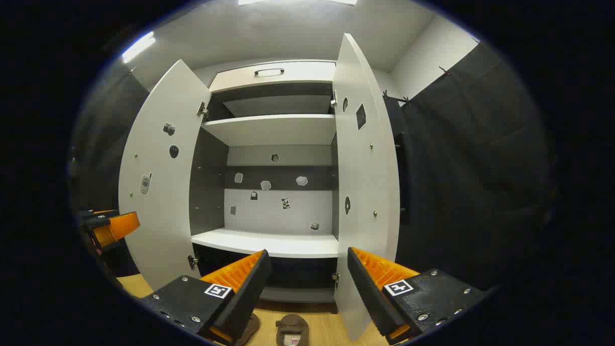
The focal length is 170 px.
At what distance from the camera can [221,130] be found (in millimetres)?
544

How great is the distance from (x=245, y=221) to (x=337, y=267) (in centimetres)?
49.7

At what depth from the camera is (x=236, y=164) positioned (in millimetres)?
739

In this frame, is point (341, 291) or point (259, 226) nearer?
point (341, 291)

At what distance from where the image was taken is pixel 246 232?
2.023 feet

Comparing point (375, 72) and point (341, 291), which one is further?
point (375, 72)

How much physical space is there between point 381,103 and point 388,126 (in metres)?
0.041

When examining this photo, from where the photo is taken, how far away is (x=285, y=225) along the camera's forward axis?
68.9cm

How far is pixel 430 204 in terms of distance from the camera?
2.429 feet

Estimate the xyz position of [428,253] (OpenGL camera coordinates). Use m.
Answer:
(0.723, -0.539, -0.636)

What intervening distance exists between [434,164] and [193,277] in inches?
51.70

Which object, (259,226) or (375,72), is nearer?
(259,226)

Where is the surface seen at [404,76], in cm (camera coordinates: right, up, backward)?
(127.9, 144.7, -147.7)

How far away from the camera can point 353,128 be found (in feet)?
0.965

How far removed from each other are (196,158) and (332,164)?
554 millimetres

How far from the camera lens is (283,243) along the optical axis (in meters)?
0.494

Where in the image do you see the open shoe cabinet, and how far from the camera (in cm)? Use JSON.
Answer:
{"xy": [275, 190], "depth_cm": 72.0}

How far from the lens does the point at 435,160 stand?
0.735 meters
